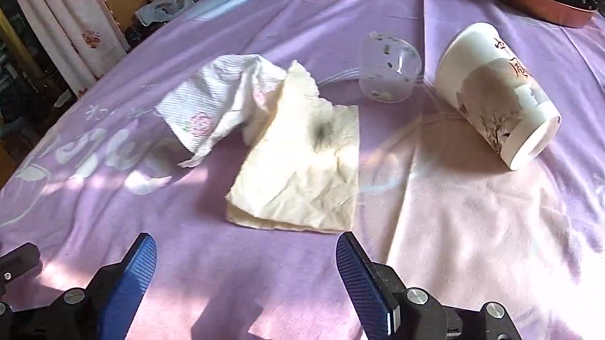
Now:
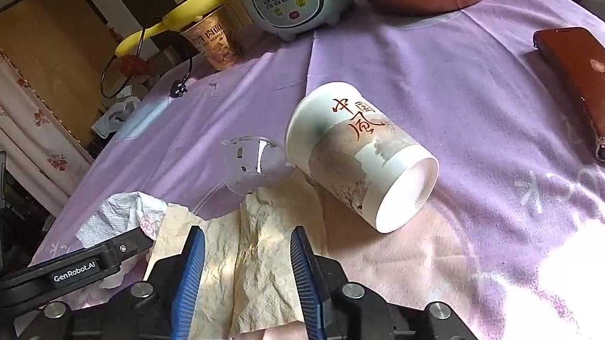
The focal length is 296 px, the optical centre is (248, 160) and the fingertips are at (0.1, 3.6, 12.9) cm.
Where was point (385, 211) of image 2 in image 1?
[524, 147]
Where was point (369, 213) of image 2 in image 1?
[512, 143]
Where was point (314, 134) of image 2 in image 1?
[478, 58]
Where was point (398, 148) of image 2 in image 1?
[544, 99]
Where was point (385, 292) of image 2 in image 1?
[504, 220]
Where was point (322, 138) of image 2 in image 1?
[485, 64]
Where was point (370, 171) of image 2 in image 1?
[525, 106]
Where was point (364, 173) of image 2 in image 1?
[520, 106]
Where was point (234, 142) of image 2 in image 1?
[379, 38]
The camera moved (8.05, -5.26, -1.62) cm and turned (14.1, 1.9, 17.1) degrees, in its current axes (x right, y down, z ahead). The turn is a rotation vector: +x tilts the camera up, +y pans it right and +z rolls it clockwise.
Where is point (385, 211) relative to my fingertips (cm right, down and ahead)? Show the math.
In image 1: (524, 147)
Lens distortion: too large to triangulate
Estimated depth ≈ 14.0 cm
Right of the camera ≈ 7.1 cm
Down from the camera ≈ 2.7 cm
From the fingertips = (right, down, depth) − fingertips = (7.1, 2.7, 14.0) − (0.1, 3.6, 12.9) = (7.0, -0.9, 1.1) cm
Would the fingertips close on that exact spot? no
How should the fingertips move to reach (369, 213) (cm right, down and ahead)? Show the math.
In image 1: (512, 143)
Lens distortion: too large to triangulate
Estimated depth ≈ 14.3 cm
Right of the camera ≈ 6.3 cm
Down from the camera ≈ 2.8 cm
From the fingertips = (right, down, depth) − fingertips = (6.3, 2.8, 14.3) − (0.1, 3.6, 12.9) = (6.2, -0.8, 1.4) cm
Would the fingertips close on that exact spot? no
